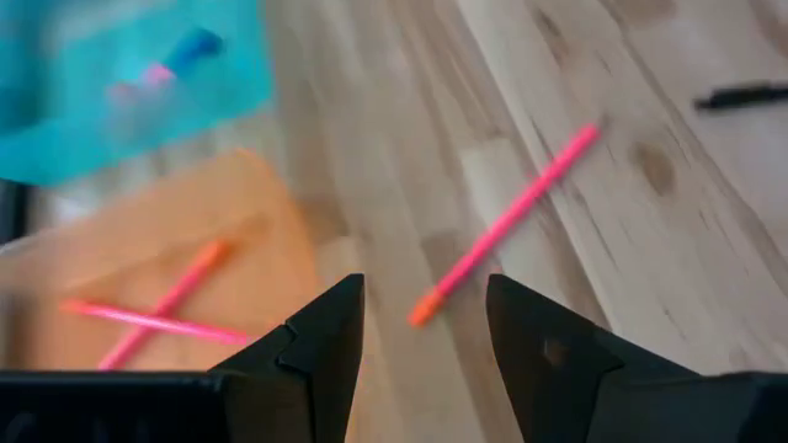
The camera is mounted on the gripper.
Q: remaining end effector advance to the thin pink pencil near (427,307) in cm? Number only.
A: 11.6
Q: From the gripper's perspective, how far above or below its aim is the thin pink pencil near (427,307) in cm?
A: 7.5 down
